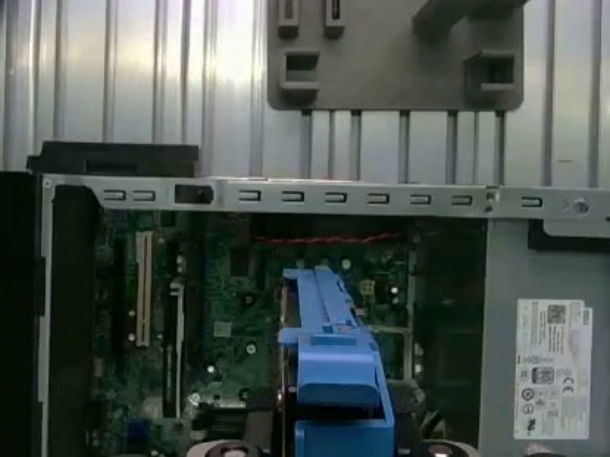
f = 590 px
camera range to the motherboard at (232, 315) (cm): 46.0
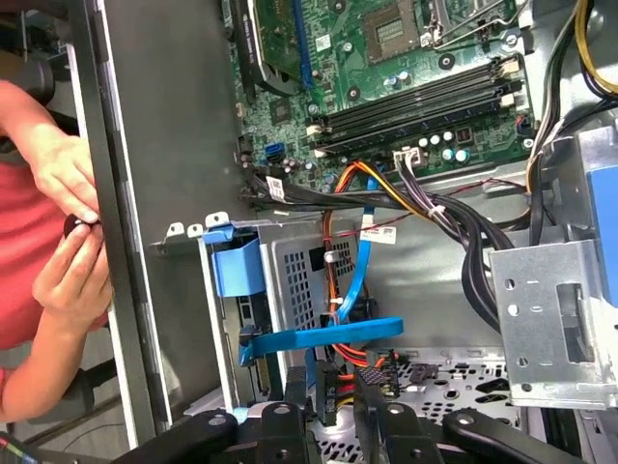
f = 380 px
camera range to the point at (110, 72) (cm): 24.0
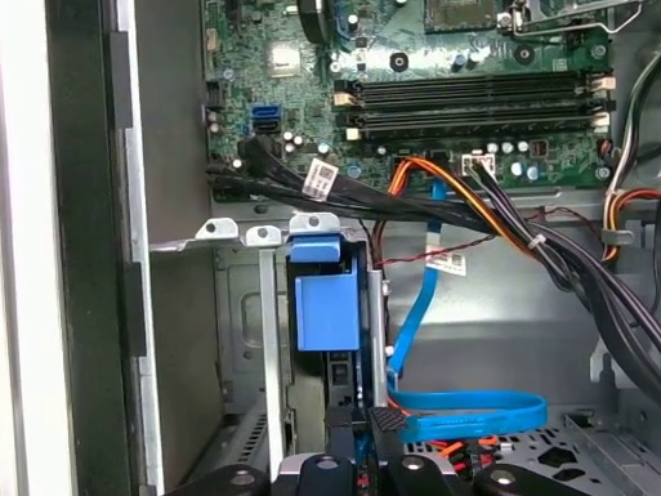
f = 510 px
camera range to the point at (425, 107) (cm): 30.5
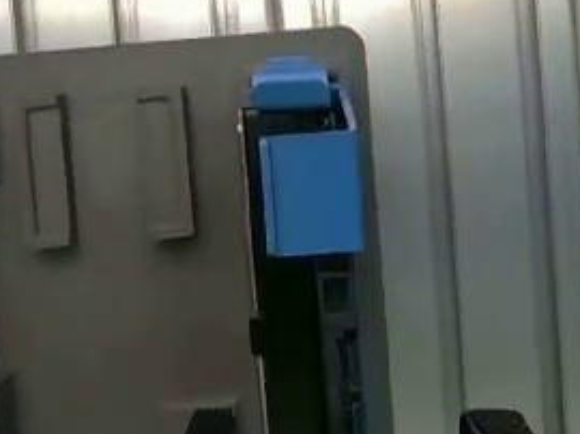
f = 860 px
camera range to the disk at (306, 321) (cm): 19.2
